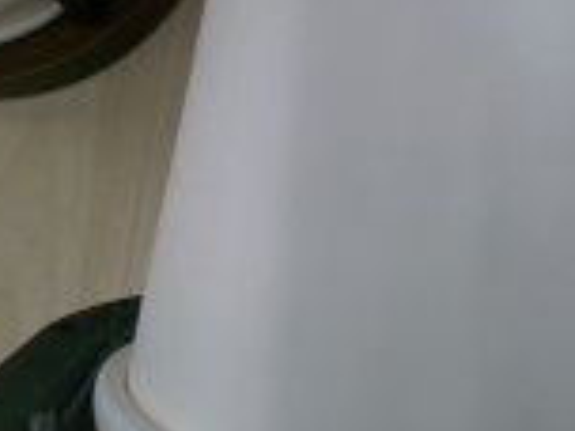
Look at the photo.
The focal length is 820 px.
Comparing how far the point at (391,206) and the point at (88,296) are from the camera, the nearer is the point at (391,206).
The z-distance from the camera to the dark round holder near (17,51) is 207 mm.
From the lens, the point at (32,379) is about 76 mm away.
